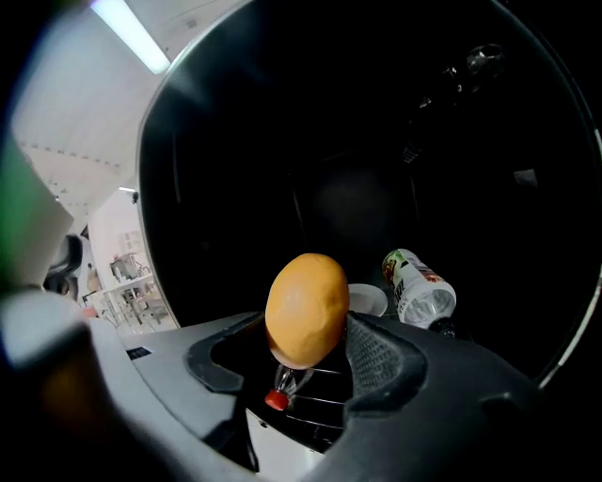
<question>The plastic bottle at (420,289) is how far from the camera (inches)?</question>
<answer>5.7 in</answer>
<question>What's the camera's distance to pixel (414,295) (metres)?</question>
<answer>0.148 m</answer>
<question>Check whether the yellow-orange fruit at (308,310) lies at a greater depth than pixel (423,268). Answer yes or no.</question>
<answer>no</answer>
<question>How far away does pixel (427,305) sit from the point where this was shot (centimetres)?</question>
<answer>13.5 cm</answer>
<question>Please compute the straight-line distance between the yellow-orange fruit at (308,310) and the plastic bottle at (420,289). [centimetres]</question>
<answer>15.9 cm</answer>
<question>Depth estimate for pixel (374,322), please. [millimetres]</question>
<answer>69 mm</answer>
